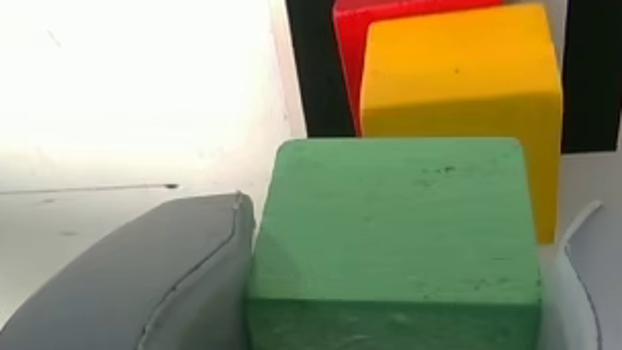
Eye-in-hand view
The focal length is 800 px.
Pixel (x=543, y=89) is 7.9 centimeters above the tabletop.
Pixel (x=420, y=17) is 4.5 centimeters above the tabletop.
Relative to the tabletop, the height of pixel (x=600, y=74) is 0.0 centimeters.
